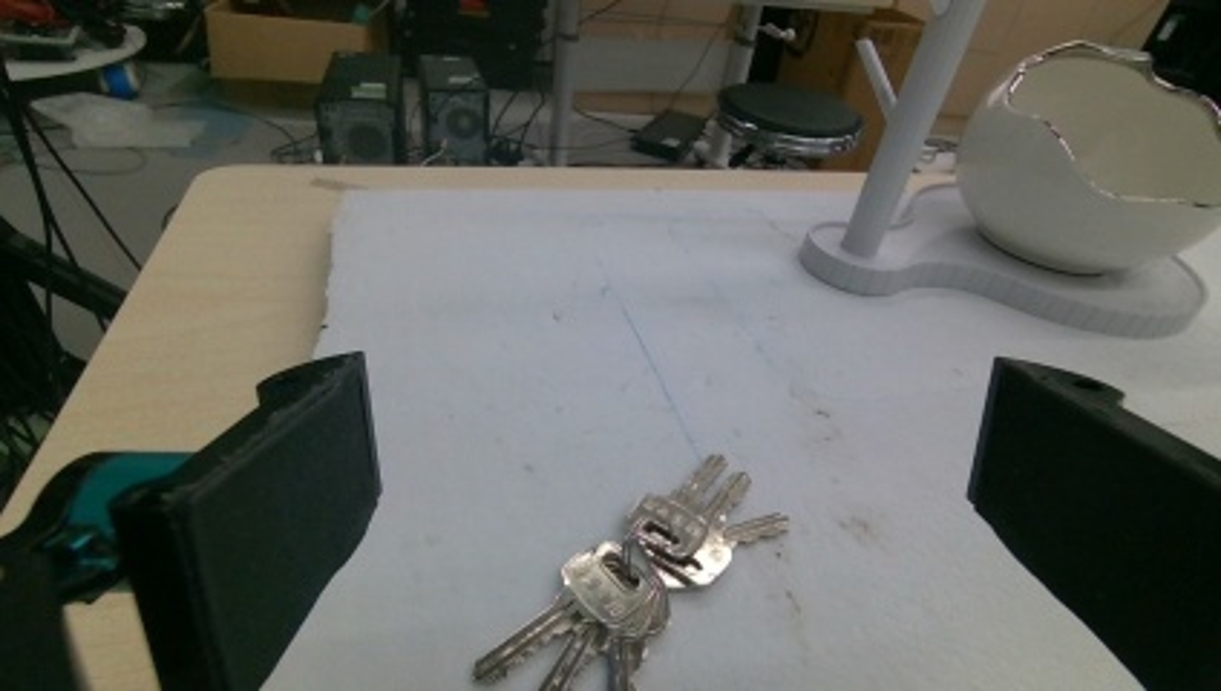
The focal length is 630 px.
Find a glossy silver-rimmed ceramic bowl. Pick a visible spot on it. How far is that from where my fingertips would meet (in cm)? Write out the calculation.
Where the fingertips would meet: pixel (664, 387), depth: about 11.4 cm
Glossy silver-rimmed ceramic bowl: pixel (1092, 142), depth: about 38.4 cm
Ahead = object depth - fingertip depth = 38.4 - 11.4 = 27.0 cm
Right of the fingertips: about 28.9 cm
Down from the fingertips: about -13.4 cm
Distance = sqrt(ahead^2 + right^2 + down^2) = sqrt(27.0^2 + 28.9^2 + (-13.4)^2) = 41.8 cm
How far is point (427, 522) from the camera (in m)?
0.192
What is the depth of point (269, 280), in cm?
31.3
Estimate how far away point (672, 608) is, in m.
0.179
